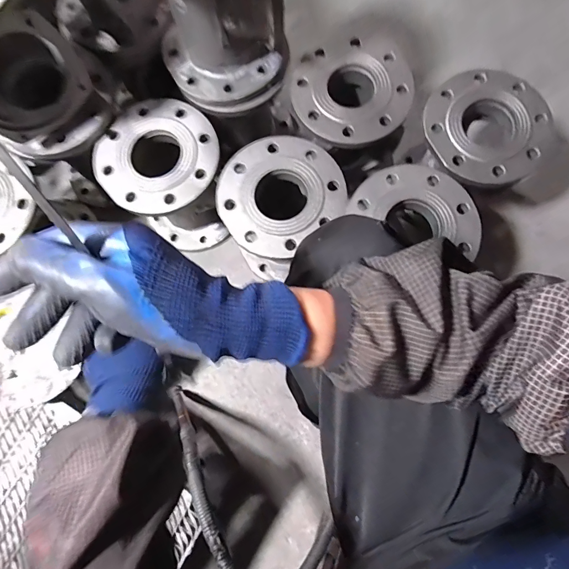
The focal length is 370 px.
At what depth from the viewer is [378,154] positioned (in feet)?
2.487

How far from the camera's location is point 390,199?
0.571 m

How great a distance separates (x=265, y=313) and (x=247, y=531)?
2.076 feet

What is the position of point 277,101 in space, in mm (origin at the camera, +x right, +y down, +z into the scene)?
(-16, -401, 817)

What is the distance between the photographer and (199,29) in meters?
0.516

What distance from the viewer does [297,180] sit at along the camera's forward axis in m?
0.581

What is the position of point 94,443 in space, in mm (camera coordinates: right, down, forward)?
(-138, 115, 271)

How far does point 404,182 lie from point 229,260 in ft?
1.260

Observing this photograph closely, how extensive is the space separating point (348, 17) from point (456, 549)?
1.051 m

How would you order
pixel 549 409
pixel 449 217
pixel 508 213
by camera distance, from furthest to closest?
1. pixel 508 213
2. pixel 449 217
3. pixel 549 409

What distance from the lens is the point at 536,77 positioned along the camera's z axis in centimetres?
88.1

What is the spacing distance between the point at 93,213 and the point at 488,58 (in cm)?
104.8

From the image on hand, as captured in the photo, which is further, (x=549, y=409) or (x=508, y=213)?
(x=508, y=213)

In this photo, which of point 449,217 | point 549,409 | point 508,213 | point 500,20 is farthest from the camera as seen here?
point 500,20

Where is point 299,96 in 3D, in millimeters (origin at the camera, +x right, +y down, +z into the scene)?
(25, -306, 604)

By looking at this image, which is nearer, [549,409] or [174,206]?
[549,409]

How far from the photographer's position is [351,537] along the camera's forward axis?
41.0 centimetres

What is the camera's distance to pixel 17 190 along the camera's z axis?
1.920 ft

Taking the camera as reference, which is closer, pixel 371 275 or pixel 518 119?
pixel 371 275

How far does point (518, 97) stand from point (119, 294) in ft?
2.253

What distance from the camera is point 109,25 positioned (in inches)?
23.39

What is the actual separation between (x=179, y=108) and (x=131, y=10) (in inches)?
7.29

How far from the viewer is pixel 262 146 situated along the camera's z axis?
590 mm
